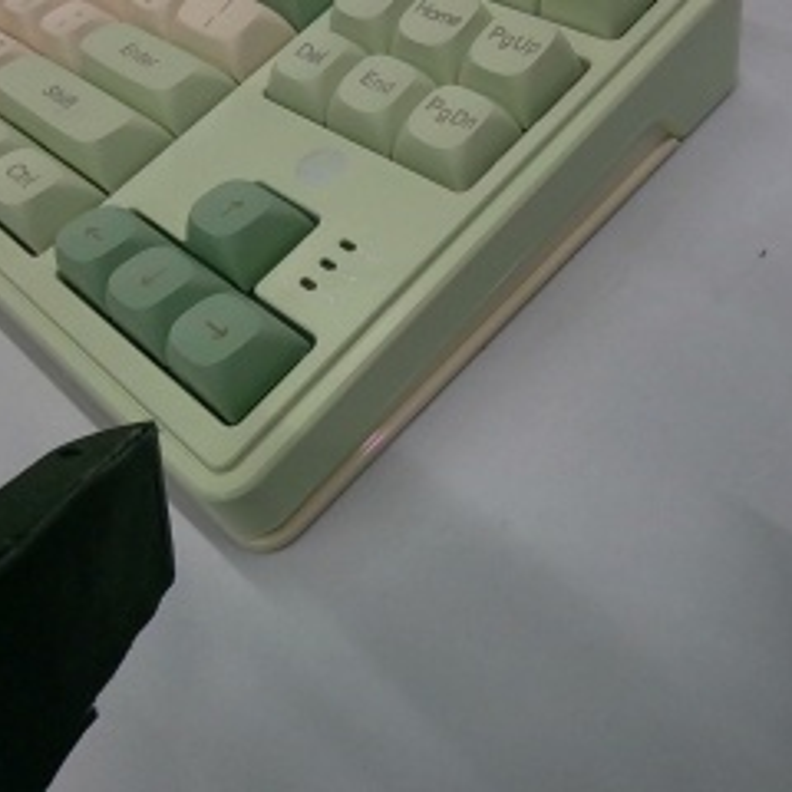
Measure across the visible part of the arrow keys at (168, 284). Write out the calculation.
Physical span ≈ 1.6 cm
Opposite edges: (124, 329), (192, 261)
Span in the image = √((192 − 124)² + (329 − 261)²) = 96 px
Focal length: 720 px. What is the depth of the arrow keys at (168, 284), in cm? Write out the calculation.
Depth = focal length × physical span ÷ span in the image = 720 × 1.6 ÷ 96 = 12.0 cm
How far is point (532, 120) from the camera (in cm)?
13.3
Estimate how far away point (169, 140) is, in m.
0.15
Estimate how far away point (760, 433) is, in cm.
12.3
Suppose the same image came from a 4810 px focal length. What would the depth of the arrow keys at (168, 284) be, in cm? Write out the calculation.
Depth = focal length × physical span ÷ span in the image = 4810 × 1.6 ÷ 96 = 80.2 cm
